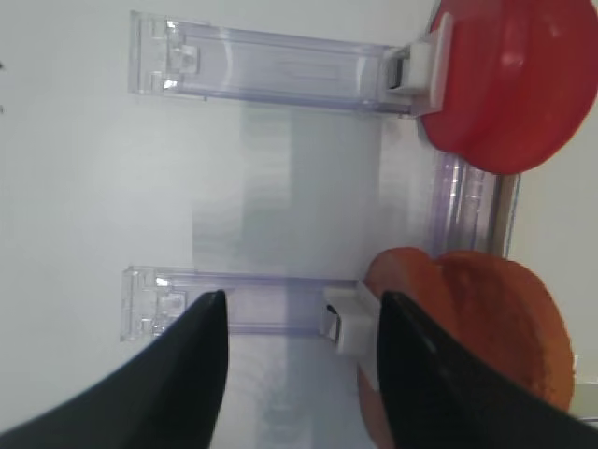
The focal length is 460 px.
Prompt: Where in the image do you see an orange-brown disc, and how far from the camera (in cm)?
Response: (477, 319), 21 centimeters

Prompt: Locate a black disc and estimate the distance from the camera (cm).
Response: I don't see a black disc.

